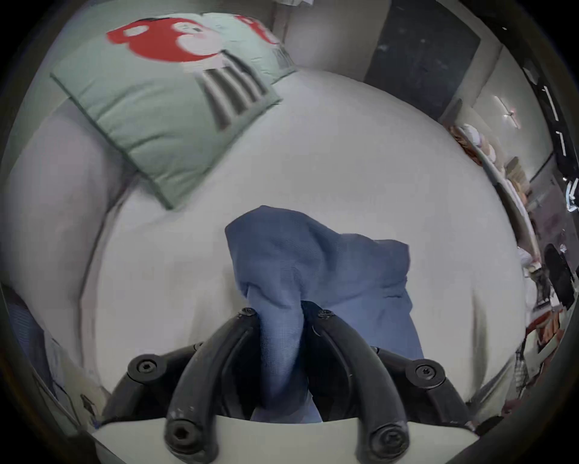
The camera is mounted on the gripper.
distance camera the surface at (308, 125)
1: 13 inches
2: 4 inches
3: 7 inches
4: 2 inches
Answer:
1
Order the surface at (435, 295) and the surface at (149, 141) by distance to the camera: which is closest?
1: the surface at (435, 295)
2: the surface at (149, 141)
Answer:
2
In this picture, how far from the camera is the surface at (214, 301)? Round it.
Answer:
6 inches
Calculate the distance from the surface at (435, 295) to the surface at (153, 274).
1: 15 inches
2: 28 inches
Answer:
1
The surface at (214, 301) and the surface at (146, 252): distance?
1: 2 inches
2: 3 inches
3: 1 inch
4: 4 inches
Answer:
4
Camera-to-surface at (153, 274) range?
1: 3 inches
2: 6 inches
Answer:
2
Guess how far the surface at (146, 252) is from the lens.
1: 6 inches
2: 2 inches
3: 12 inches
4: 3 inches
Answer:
1
